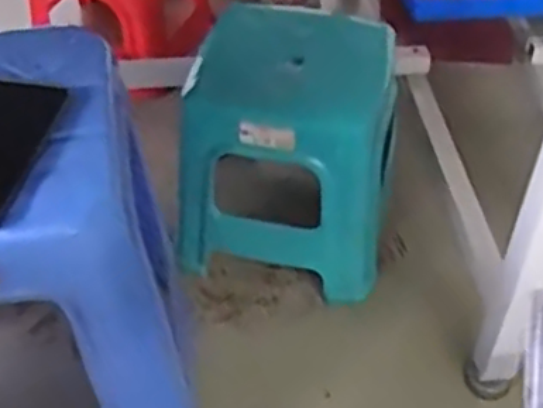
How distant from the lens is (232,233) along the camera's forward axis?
1.08m

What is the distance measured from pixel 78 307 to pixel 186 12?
0.91 m

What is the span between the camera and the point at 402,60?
1.21 meters

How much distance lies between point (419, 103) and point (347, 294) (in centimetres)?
34.1

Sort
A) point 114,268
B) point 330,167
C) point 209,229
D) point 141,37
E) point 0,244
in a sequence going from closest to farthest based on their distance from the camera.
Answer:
point 0,244 → point 114,268 → point 330,167 → point 209,229 → point 141,37

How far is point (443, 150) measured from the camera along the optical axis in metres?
1.17

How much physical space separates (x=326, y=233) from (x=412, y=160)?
0.919 feet

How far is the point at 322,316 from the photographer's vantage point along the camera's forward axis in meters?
1.11

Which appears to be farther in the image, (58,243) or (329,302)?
(329,302)

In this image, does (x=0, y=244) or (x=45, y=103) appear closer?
(x=0, y=244)

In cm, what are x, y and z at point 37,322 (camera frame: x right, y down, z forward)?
(-29.8, 15.1, 104.0)

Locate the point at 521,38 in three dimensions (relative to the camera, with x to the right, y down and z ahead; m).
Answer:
(0.409, -0.270, 1.351)

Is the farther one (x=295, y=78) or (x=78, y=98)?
(x=295, y=78)

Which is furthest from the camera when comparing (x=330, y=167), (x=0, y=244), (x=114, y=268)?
(x=330, y=167)

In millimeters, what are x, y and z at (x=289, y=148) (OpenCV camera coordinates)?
(21, -64, 963)

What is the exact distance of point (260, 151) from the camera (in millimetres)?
983

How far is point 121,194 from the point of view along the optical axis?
63.9 cm

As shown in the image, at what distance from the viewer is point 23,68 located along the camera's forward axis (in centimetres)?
72.4

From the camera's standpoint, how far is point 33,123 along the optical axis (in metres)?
0.67

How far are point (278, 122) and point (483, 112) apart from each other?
0.52 meters

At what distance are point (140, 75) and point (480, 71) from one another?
0.55 metres

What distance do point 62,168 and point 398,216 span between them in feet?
2.14

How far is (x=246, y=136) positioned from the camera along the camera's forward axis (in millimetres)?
959
